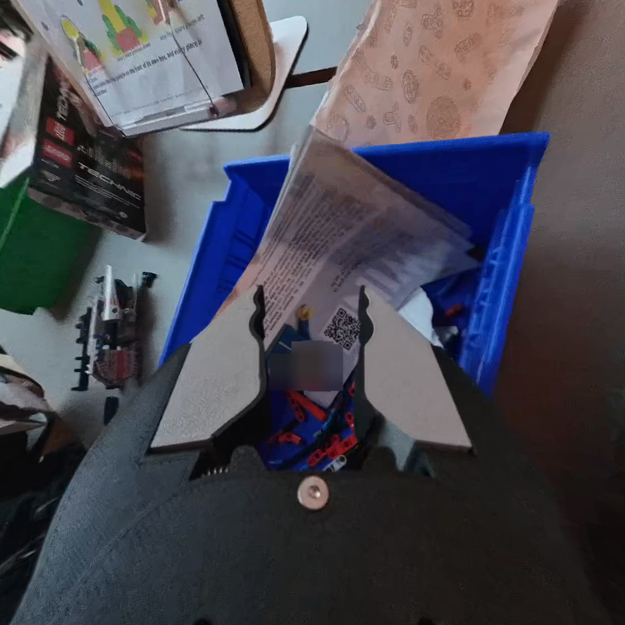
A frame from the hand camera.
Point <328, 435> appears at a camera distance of 235 mm.
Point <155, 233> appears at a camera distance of 427 mm.
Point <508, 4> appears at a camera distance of 221 mm.
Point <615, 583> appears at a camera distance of 149 mm.
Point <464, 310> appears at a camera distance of 203 mm.
